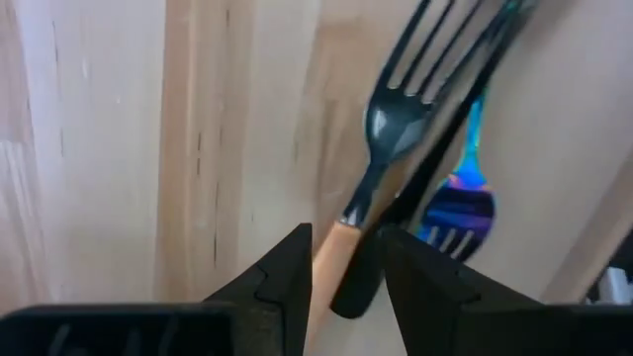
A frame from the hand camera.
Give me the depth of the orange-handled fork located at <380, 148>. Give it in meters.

0.112 meters.

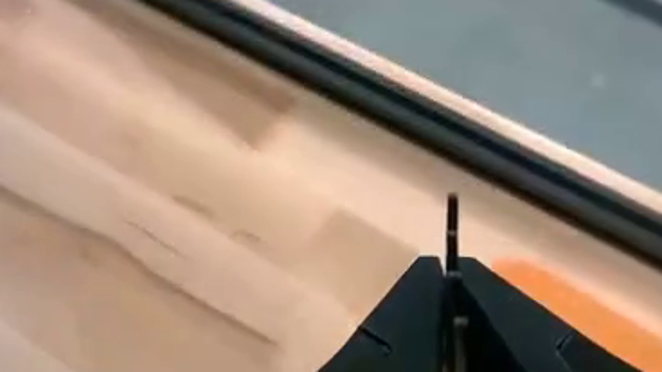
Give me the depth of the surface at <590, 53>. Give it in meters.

1.382 meters.

